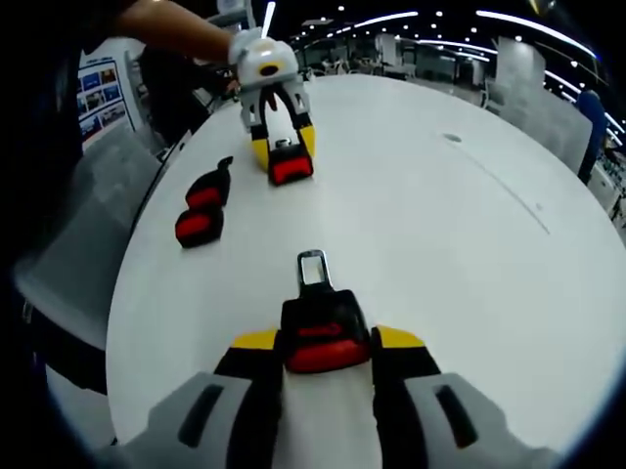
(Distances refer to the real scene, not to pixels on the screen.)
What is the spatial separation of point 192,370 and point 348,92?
86.7cm

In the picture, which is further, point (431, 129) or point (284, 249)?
point (431, 129)

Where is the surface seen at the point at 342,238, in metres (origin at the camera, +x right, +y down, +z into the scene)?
(0.019, 0.000, 0.176)

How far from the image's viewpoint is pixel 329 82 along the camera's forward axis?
0.919 meters

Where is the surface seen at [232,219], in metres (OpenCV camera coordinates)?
(-0.096, -0.022, 0.211)

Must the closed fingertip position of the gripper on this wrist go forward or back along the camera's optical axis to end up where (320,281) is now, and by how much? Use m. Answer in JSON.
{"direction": "forward", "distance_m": 0.022}

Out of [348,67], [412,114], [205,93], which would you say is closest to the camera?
[412,114]

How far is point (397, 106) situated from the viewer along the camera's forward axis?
46.5 cm

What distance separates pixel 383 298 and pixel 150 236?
0.986ft

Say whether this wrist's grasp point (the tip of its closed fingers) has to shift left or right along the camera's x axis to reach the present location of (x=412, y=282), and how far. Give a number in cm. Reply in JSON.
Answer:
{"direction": "right", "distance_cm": 6.4}

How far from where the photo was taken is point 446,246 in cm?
15.5

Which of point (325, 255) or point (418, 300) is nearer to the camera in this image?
point (418, 300)

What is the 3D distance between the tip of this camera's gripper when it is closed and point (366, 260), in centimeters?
6.4

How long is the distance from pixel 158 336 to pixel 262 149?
0.241 meters

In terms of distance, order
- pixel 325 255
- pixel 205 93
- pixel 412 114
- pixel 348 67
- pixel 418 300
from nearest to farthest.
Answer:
pixel 418 300
pixel 325 255
pixel 412 114
pixel 205 93
pixel 348 67

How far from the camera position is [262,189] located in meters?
0.241

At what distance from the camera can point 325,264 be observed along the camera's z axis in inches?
6.07

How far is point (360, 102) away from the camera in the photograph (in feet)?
1.652

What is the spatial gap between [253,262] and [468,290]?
0.178m

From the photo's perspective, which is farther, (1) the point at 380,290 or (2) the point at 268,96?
(2) the point at 268,96

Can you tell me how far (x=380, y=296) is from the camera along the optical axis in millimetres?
137

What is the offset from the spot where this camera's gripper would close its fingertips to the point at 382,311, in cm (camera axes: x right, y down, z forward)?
(3.8, -1.3, 0.4)

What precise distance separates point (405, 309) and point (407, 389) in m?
0.084

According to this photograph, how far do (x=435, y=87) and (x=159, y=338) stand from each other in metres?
6.234

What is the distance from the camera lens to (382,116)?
39.2 centimetres

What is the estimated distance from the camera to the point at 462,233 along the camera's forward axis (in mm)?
162

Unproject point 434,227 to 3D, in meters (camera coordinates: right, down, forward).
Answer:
(0.107, -0.011, 0.171)
